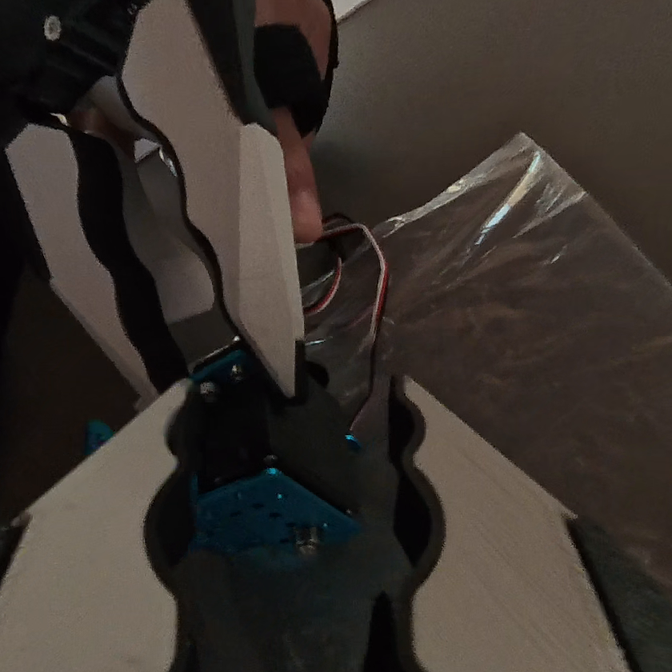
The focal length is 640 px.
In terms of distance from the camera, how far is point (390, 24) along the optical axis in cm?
31.7

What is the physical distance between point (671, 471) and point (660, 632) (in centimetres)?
9.1

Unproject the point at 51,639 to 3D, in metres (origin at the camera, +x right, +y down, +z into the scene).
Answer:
(-0.033, 0.035, 0.068)

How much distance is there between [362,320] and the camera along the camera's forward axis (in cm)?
22.8

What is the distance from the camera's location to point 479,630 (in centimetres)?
7.2

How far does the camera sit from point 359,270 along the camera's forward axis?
0.794 ft

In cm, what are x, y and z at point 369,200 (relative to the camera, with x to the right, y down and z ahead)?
(1.2, -4.8, 26.2)

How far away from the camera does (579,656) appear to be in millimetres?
69

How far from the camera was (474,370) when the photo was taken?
0.642ft

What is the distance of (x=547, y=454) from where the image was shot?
0.17 meters

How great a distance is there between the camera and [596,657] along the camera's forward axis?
0.225ft

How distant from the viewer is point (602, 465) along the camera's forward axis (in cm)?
16.2

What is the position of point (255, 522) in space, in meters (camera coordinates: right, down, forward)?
(-0.021, 0.050, 0.161)
